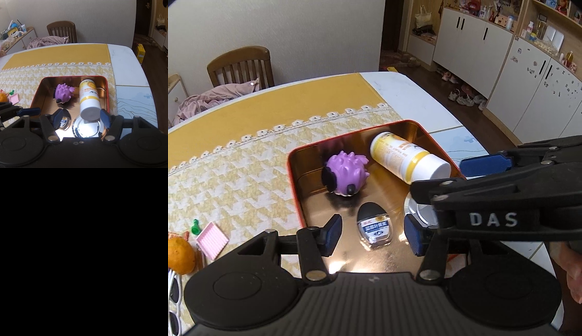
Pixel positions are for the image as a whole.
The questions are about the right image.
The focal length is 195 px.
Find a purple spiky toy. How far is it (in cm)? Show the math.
Location: (346, 171)
Edges: (338, 194), (352, 151)
Apparent span = √((352 - 338)² + (194 - 151)²) = 45 px
Actual span ≈ 5.3 cm
Distance from the camera = focal length × actual span / apparent span = 195 × 5.3 / 45 = 23.0 cm
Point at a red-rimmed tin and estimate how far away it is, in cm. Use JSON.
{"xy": [292, 165], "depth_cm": 21.7}
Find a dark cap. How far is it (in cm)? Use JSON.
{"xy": [371, 211], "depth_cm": 21.9}
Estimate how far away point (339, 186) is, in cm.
21.8
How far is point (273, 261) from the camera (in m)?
0.07
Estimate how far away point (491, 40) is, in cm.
128.6
